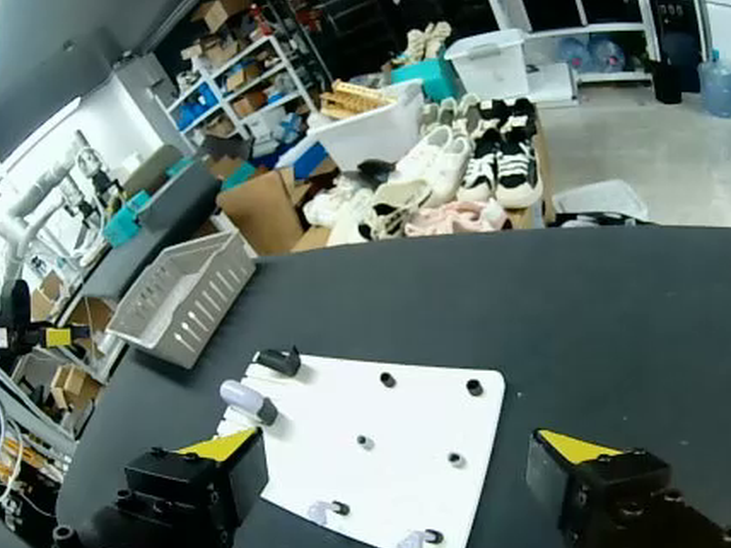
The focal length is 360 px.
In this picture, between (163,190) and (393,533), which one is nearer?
(393,533)

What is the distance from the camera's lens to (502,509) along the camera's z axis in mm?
195

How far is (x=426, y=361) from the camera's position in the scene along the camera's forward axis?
320 millimetres

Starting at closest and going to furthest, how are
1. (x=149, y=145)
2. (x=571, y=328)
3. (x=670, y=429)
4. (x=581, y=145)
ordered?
(x=670, y=429) → (x=571, y=328) → (x=581, y=145) → (x=149, y=145)

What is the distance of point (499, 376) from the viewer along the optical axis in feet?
0.869

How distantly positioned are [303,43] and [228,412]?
364.2 cm

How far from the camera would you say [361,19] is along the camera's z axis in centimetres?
314.4

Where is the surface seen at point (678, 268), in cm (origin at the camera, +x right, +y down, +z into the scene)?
(29.4, -1.2, 24.6)

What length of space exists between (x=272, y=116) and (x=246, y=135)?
0.560 metres

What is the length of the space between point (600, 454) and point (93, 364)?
12.037ft

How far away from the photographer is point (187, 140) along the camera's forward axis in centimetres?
457.7

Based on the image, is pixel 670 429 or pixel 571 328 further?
pixel 571 328

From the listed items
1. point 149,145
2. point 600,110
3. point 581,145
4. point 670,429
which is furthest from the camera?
point 149,145

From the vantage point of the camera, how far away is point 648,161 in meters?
1.427

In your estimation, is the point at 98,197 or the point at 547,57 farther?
the point at 547,57

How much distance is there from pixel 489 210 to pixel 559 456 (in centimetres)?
67.6

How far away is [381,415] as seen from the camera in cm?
29.1

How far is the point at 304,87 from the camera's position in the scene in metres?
3.284

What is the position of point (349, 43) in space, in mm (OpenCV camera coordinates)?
(-233, -2540, 3381)

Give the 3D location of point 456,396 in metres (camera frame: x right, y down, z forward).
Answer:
(0.073, 0.099, 0.271)

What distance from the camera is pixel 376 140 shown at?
121.6 cm

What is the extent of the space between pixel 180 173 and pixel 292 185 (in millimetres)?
703

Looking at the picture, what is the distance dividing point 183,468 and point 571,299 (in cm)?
31.9
